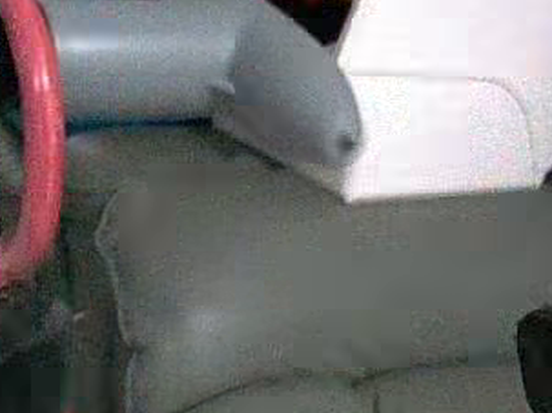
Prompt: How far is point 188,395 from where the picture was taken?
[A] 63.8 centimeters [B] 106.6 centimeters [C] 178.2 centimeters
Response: [A]

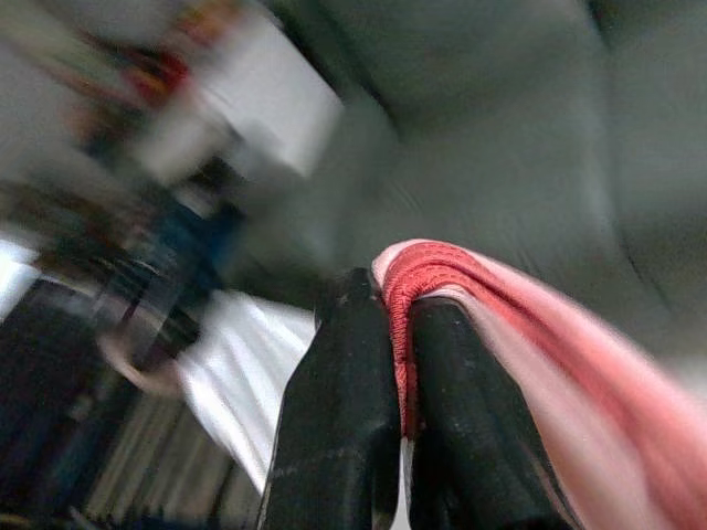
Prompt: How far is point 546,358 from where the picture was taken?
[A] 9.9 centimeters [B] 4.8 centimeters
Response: [A]

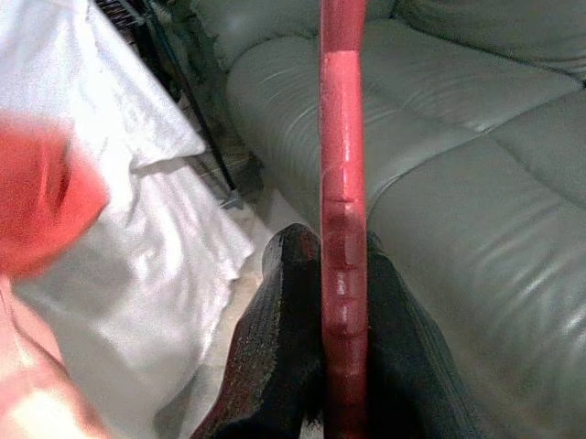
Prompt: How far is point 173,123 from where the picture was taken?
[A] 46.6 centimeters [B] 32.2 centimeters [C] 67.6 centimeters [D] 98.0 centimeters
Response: [C]

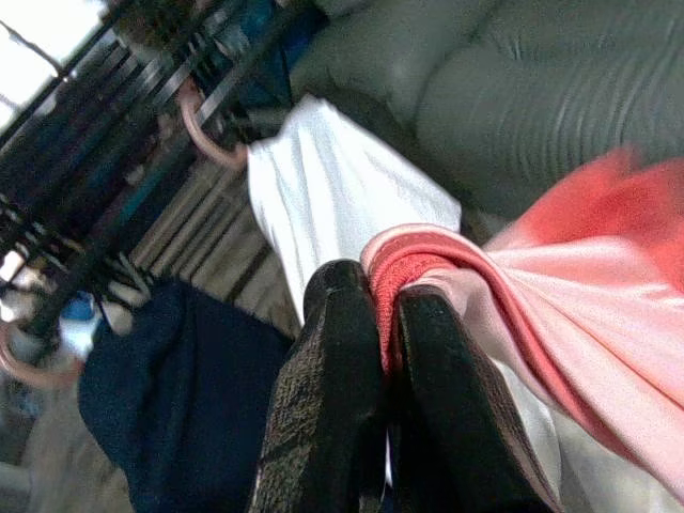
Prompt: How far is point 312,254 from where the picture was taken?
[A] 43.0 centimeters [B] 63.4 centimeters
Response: [A]

